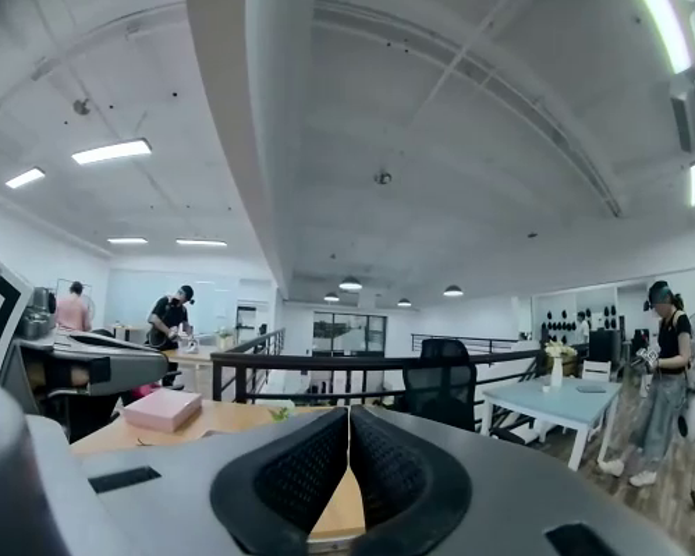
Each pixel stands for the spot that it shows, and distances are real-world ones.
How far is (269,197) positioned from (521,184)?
3.806m

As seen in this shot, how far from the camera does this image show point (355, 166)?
3.105 metres

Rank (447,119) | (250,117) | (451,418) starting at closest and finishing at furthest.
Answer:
(250,117) → (451,418) → (447,119)

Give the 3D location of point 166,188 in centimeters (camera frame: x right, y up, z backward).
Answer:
(-369.8, 193.9, -348.9)

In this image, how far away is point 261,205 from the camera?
1.706 m

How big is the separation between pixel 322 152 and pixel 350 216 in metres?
1.847

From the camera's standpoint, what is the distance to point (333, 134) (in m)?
2.517

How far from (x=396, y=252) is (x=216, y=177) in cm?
494.9

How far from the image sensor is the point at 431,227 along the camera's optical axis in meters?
4.716

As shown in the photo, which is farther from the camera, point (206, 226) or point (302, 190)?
point (206, 226)

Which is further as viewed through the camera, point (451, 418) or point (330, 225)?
point (330, 225)

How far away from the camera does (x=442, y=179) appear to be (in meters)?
3.153

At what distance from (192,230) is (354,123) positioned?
513.0cm

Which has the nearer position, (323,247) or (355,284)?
(355,284)

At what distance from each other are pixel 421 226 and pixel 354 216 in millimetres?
1549

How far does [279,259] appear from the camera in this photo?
10.710ft

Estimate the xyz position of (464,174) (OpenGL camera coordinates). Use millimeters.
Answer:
(1810, 1657, -2954)

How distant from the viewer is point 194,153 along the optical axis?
2747 mm

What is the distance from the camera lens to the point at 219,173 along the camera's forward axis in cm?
330.1

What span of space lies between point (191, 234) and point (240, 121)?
5.767 metres

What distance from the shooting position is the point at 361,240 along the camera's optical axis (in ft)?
18.674

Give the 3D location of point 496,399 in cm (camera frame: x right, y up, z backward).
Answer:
(106.7, -83.5, -116.1)

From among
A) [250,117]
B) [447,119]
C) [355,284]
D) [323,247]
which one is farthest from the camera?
[323,247]
